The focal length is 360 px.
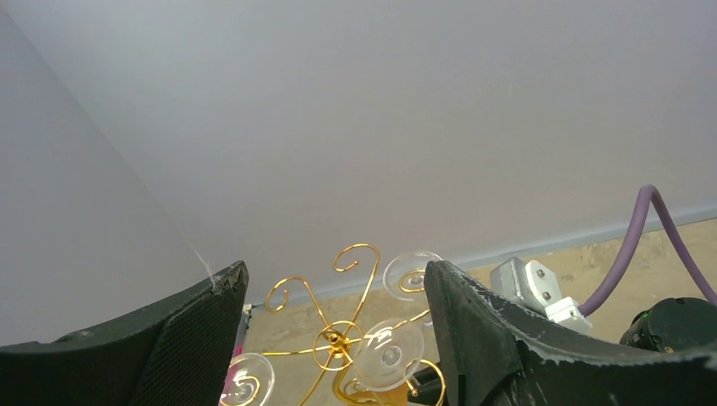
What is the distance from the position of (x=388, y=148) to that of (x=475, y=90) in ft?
0.56

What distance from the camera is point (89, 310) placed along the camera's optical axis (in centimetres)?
51.6

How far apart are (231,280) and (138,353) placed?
5.3cm

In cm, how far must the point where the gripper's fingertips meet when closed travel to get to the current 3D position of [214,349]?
5.6

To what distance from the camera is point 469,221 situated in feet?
2.47

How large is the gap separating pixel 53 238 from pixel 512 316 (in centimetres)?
60.9

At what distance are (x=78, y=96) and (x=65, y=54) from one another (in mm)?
65

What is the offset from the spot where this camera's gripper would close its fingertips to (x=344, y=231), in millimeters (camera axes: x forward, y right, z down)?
(611, -33, 27)

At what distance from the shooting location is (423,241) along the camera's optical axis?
785mm

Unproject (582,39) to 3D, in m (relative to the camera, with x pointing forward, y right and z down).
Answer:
(0.534, 0.325, -0.248)

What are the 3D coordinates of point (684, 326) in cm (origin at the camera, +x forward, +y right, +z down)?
(22.1, 19.7, 7.4)

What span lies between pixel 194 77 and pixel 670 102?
77.8 cm

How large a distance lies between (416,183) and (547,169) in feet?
0.81

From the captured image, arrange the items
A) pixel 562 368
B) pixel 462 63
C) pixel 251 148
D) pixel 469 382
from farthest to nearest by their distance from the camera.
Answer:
pixel 251 148
pixel 462 63
pixel 469 382
pixel 562 368

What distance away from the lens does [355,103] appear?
1.924 ft

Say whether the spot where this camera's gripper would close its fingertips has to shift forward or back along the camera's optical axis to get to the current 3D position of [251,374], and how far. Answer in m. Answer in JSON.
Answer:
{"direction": "forward", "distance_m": 0.205}

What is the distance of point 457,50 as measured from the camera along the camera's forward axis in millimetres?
538

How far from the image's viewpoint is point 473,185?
69.6 centimetres

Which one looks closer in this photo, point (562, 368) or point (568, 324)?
point (562, 368)

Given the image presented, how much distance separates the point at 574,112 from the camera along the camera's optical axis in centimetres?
60.7

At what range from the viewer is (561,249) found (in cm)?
77.0

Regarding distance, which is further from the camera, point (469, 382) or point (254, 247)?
point (254, 247)

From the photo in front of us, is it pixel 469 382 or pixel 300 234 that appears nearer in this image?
pixel 469 382

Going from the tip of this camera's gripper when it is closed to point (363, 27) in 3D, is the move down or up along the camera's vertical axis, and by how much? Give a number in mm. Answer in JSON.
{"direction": "up", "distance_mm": 280}

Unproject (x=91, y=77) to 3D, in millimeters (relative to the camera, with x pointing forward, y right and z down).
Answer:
(552, -418, -198)

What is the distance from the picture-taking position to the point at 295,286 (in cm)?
86.7

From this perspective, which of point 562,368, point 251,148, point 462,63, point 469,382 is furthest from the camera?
point 251,148
